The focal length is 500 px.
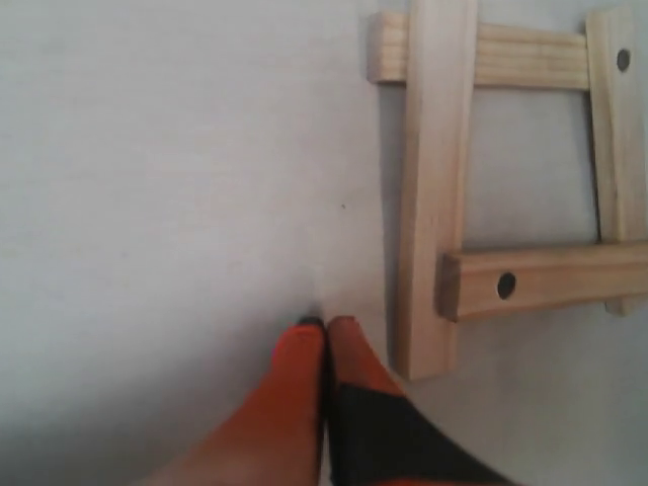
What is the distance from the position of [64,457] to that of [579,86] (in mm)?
179

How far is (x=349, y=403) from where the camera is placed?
8.0cm

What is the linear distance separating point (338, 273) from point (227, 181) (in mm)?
39

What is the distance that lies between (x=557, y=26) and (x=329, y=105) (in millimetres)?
95

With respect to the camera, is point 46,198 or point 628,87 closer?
point 46,198

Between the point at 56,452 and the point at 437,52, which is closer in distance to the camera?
the point at 56,452

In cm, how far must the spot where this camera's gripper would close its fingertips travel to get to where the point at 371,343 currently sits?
2.3

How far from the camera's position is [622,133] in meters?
0.173

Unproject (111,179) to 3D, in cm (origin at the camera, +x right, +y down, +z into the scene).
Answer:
(-4.5, -0.9, 10.6)

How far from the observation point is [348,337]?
10.3cm

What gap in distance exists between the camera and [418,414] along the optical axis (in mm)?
78

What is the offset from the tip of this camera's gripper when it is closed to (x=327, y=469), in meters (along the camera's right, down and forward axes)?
(0.000, 0.033, 0.011)

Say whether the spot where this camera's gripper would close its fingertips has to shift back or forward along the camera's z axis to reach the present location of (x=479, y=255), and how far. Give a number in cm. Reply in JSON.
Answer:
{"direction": "forward", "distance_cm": 1.9}

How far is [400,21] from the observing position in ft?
0.439

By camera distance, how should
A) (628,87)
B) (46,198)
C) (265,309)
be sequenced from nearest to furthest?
1. (46,198)
2. (265,309)
3. (628,87)

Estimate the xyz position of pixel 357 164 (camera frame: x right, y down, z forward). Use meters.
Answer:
(0.010, -0.015, 0.135)

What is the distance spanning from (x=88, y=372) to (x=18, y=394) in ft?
0.042

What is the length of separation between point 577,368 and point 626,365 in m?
0.030

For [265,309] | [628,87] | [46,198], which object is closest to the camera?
[46,198]

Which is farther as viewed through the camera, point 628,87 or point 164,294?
point 628,87

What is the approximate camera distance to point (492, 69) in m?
0.149

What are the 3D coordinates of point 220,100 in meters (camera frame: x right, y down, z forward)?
(-0.024, -0.028, 0.117)

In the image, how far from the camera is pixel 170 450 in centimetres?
11.4

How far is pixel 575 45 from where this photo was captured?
0.542ft

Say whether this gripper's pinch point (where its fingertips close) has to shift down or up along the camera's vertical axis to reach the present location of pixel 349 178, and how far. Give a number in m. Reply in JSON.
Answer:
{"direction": "up", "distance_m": 0.043}

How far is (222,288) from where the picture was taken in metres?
0.118
